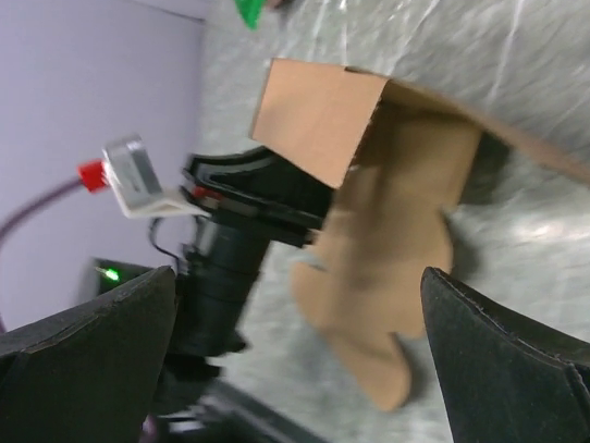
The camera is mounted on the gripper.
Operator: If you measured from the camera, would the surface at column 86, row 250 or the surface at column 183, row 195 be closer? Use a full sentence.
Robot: Checking the surface at column 86, row 250 against the surface at column 183, row 195, the one with less depth is the surface at column 183, row 195.
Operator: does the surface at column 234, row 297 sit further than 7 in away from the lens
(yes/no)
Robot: Yes.
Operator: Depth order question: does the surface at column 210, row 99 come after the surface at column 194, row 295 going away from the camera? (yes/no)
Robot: Yes.
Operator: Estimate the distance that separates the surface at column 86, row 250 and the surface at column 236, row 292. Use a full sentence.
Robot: The surface at column 236, row 292 lies at a distance from the surface at column 86, row 250 of about 22.0 in.
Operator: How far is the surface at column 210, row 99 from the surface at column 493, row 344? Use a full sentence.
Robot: The vector from the surface at column 210, row 99 to the surface at column 493, row 344 has a length of 30.9 in.
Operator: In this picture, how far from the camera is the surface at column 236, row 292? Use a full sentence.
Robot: Looking through the camera, the surface at column 236, row 292 is about 12.6 in away.
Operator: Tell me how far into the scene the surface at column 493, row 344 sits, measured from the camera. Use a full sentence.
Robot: The depth at the surface at column 493, row 344 is 3.4 in.
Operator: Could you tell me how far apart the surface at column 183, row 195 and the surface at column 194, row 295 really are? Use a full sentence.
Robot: Between the surface at column 183, row 195 and the surface at column 194, row 295, the distance is 3.0 in.
